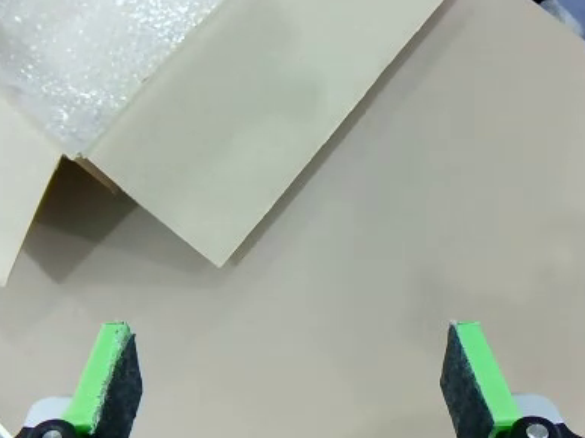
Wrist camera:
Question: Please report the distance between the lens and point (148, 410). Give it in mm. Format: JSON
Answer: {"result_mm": 392}

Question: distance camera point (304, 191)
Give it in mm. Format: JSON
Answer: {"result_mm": 422}

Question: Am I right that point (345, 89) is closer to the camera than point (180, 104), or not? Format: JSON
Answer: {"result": false}

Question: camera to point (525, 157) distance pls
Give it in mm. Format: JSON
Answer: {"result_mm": 426}

